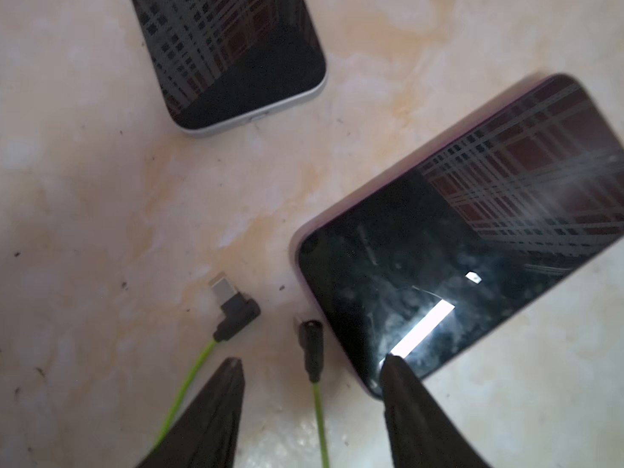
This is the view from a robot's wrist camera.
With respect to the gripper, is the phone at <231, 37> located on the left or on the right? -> That's left.
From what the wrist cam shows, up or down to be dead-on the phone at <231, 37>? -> The gripper should go up.
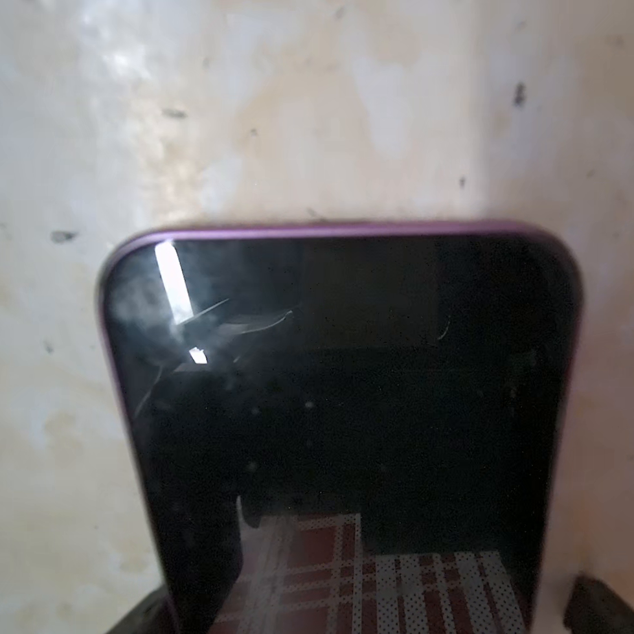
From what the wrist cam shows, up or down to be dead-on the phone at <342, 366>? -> The gripper should go up.
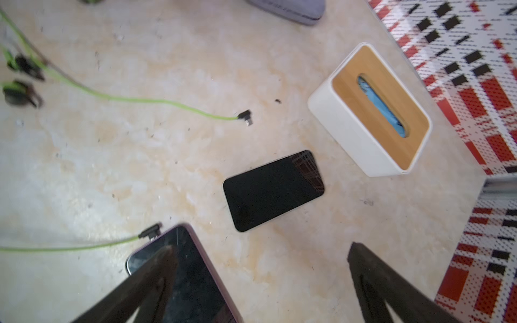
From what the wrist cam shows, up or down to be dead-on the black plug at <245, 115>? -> The gripper should go up.
